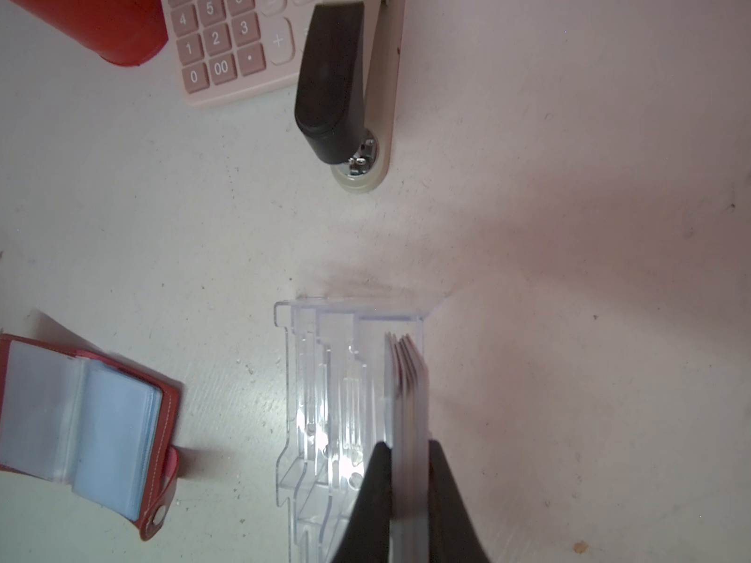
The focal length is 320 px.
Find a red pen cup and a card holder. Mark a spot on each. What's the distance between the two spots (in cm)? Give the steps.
Red pen cup: at (120, 28), depth ≈ 21.4 cm
Card holder: at (79, 423), depth ≈ 24.7 cm
Gap in the image plane ≈ 27.3 cm
Depth gap = 24.7 − 21.4 = 3.3 cm
Distance = √(gap in the image plane² + depth gap²) = √(27.3² + 3.3²) = 27.5 cm
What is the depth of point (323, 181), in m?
0.207
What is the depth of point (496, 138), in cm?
18.3
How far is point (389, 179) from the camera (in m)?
0.197
